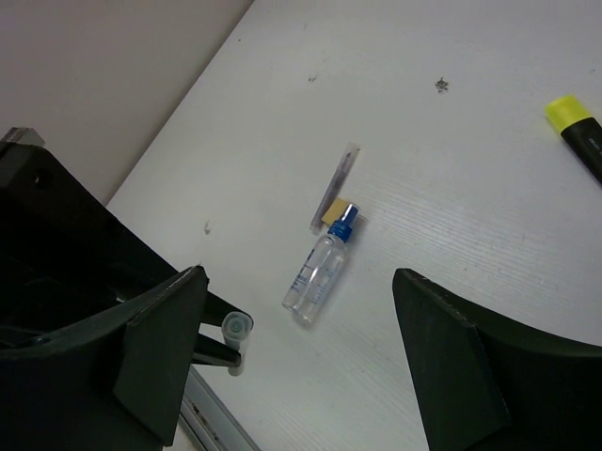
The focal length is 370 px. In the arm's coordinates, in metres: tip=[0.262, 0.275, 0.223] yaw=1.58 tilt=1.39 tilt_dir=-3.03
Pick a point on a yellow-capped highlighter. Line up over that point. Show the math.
Yellow-capped highlighter: pixel (571, 119)
Going straight down, the gripper lands at: (425, 357)
Gap right in the image ≈ 0.163 m
Gap up in the image ≈ 0.185 m
Image right, in the arm's axes = (cos(yaw), sin(yaw)) = (cos(1.58), sin(1.58)) = (-0.009, 1.000)
Image up, in the arm's axes = (-sin(yaw), cos(yaw)) = (-1.000, -0.009)
Move = gap right · image right + gap up · image up = 0.163 · (-0.009, 1.000) + 0.185 · (-1.000, -0.009) = (-0.186, 0.161) m
Target = tip + move = (0.262, 0.275) + (-0.186, 0.161) = (0.076, 0.436) m
Length of the move = √((-0.186)² + 0.161²) = 0.246 m
Already lined up (within 0.02 m)? 0.246 ≥ 0.02, so no
